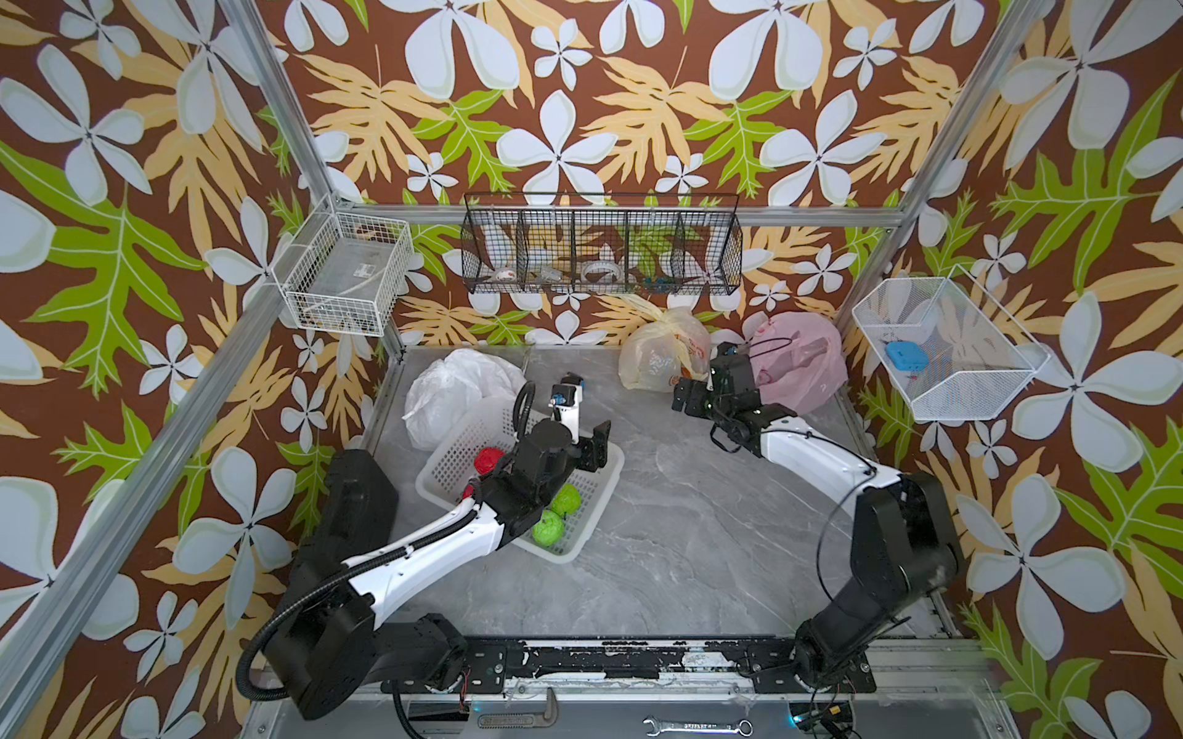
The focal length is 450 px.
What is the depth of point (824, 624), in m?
0.634
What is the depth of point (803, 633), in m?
0.682
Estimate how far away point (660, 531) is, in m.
0.903
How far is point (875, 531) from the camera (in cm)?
46.9
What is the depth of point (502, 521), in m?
0.563
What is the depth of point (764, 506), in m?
0.939
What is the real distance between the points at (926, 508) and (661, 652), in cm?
49.9
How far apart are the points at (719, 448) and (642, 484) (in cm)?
26.0
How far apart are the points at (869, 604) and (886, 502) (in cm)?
14.7
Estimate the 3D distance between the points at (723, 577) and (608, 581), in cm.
21.7
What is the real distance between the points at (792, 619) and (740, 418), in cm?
41.1
